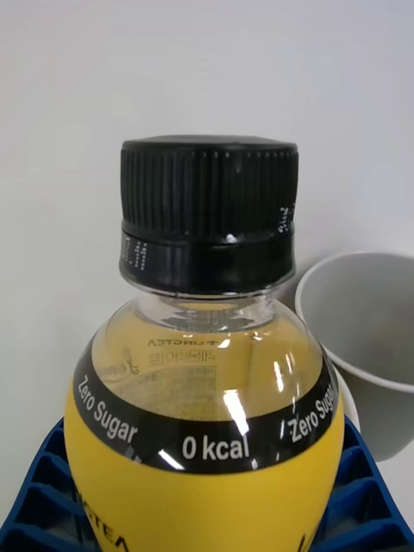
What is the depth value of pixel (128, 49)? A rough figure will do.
The camera is separated from pixel (128, 49) by 0.26 m.
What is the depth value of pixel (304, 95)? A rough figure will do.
The camera is separated from pixel (304, 95) by 0.34 m.
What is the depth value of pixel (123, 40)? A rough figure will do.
The camera is separated from pixel (123, 40) by 0.26 m.
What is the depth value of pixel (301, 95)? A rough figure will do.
The camera is separated from pixel (301, 95) by 0.34 m.
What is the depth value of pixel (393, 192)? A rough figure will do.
The camera is separated from pixel (393, 192) by 0.45 m.
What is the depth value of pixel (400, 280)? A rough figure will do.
The camera is separated from pixel (400, 280) by 0.44 m.
